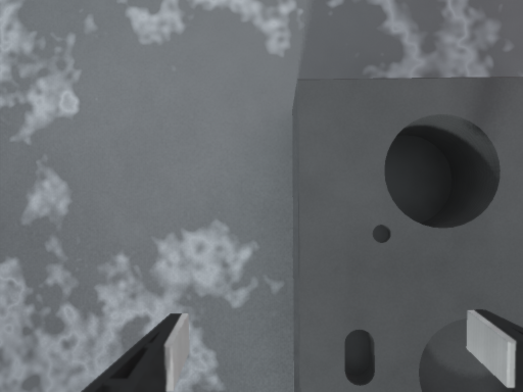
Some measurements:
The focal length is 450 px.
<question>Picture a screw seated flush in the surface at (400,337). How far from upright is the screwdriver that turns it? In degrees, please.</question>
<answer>0 degrees</answer>
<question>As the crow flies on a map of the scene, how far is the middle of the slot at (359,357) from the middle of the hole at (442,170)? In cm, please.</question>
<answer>8 centimetres</answer>
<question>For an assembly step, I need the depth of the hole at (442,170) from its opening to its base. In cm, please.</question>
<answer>5 centimetres</answer>
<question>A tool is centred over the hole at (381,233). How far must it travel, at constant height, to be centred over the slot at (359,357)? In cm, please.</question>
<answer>5 centimetres</answer>
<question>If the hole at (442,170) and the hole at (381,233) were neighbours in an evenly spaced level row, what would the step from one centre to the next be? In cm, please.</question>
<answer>4 centimetres</answer>
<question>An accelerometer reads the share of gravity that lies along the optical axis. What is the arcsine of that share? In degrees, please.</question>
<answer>87 degrees</answer>
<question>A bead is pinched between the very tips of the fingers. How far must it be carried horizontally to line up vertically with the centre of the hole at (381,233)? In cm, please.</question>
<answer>4 centimetres</answer>
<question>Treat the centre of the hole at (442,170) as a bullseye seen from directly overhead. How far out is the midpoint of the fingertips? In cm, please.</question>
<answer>8 centimetres</answer>
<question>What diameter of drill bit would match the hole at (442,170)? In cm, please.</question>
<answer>5 centimetres</answer>
